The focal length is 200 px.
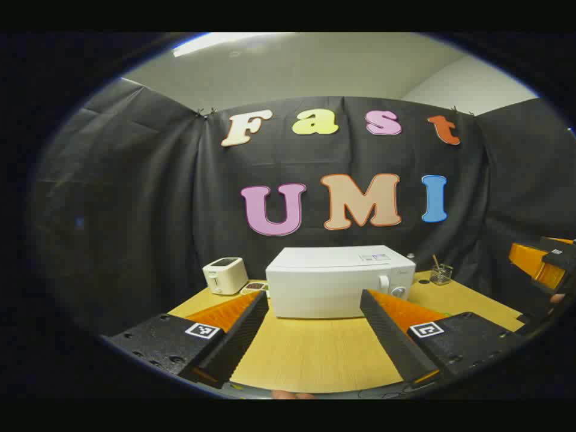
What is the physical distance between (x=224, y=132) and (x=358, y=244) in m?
0.900

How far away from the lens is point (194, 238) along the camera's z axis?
903 mm

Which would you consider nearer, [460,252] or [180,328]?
[180,328]

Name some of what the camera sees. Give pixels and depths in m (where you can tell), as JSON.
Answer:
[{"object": "stick", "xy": [435, 260]}, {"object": "white microwave oven", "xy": [338, 281], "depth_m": 0.447}, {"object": "white toaster", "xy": [225, 275], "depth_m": 0.679}, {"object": "wooden table", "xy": [314, 353]}, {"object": "small dish", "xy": [255, 288]}]

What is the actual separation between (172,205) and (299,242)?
0.648 m

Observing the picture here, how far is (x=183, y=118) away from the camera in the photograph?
0.808m

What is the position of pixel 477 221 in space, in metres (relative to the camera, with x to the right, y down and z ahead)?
(0.829, 0.025, 0.532)

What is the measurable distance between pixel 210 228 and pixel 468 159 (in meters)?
1.309

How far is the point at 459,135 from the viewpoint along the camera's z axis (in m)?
0.566

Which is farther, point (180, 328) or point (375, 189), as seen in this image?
point (375, 189)

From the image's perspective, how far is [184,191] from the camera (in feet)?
2.901

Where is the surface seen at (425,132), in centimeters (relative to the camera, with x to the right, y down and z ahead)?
(62.0, -45.7, 64.4)

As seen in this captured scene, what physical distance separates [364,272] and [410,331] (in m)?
0.404

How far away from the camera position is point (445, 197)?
62.6 centimetres

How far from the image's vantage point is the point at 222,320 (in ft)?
0.305

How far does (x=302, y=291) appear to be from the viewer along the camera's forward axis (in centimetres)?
47.1

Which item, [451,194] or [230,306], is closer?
[230,306]

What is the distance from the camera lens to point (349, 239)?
2.504ft
